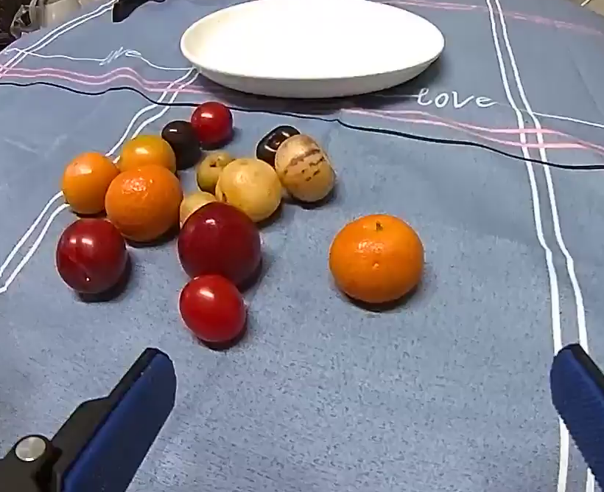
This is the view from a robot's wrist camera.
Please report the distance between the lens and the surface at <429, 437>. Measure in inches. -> Around 6.4 in.
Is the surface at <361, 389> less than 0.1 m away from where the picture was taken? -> No.
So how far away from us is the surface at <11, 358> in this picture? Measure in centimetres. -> Around 19.2 cm.
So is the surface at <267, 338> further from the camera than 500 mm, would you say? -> No.
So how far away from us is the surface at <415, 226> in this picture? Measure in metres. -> Around 0.247 m.
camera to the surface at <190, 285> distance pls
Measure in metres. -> Around 0.196 m.
